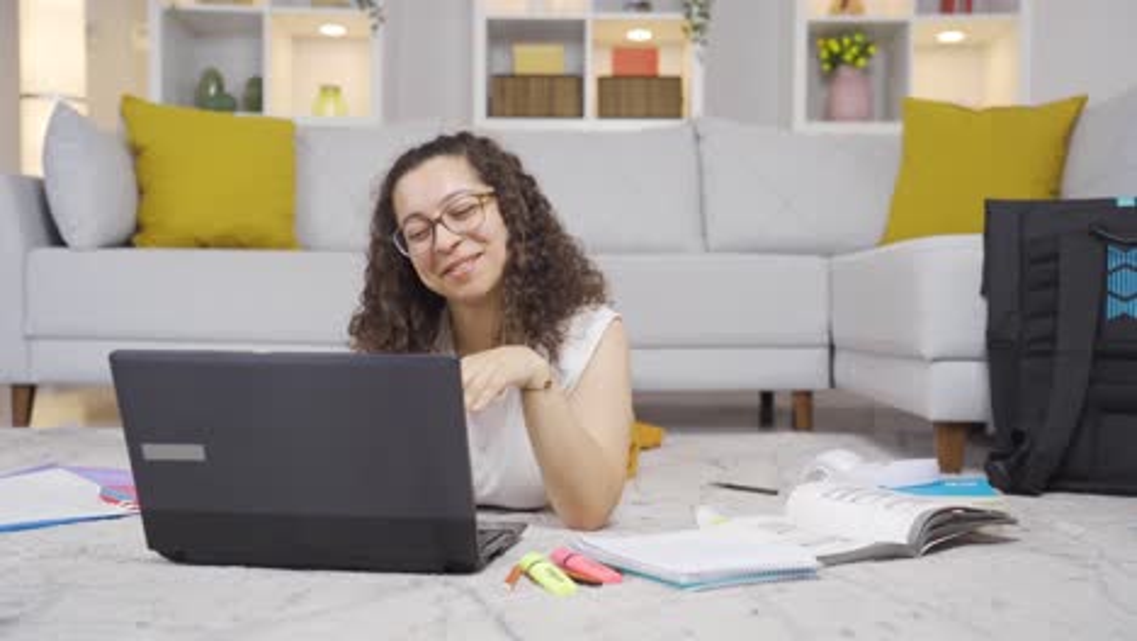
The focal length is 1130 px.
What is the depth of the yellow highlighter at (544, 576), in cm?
122.9
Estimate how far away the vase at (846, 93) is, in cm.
434.0
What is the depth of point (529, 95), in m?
4.43
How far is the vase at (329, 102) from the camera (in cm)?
446.5
